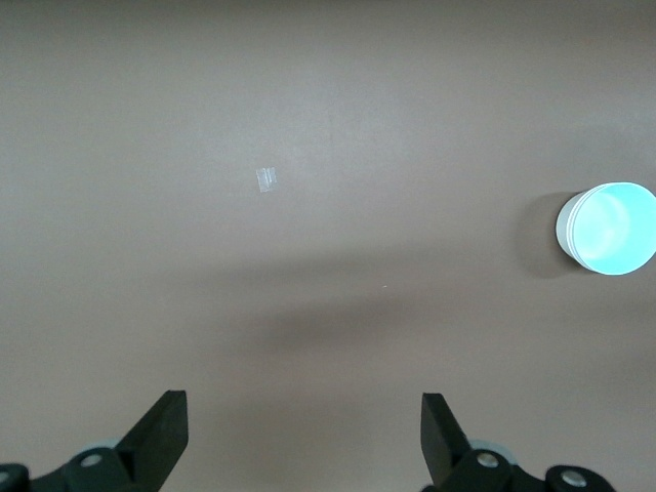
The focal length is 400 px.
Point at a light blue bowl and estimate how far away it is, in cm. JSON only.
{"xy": [611, 235], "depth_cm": 54.6}
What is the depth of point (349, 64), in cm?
51.2
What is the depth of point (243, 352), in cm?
56.3
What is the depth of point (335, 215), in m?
0.540
